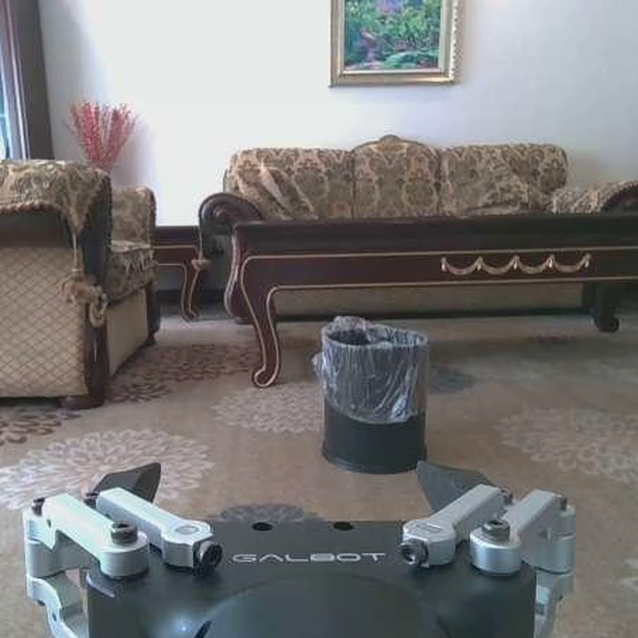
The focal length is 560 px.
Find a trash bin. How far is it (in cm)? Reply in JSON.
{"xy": [370, 367], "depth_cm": 106.9}
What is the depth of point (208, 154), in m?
3.56
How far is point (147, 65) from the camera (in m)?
3.44
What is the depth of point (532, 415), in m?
1.41
